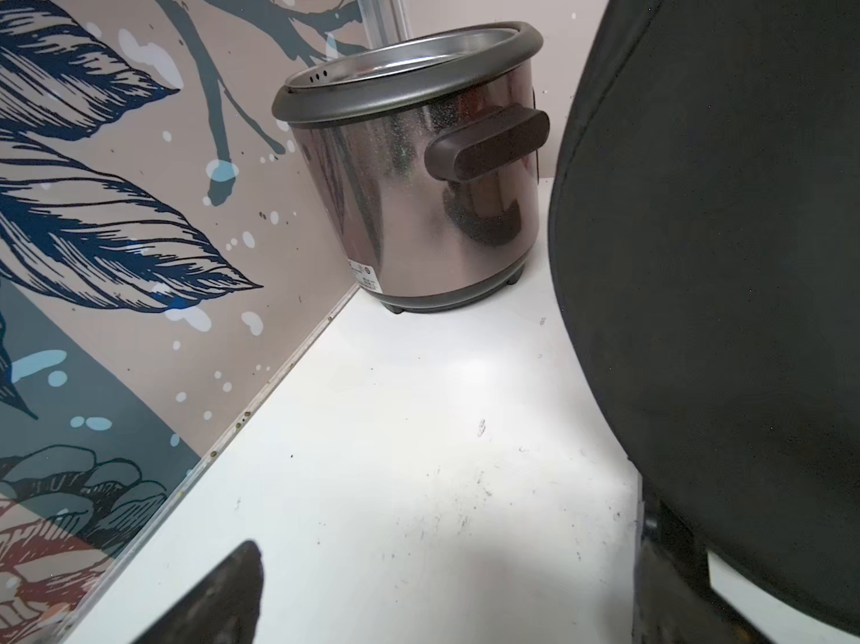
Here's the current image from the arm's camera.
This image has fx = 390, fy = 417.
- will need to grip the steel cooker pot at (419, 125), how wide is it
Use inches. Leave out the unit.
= 6.4
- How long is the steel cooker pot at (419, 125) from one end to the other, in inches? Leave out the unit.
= 9.4
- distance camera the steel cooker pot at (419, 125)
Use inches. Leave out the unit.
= 9.3
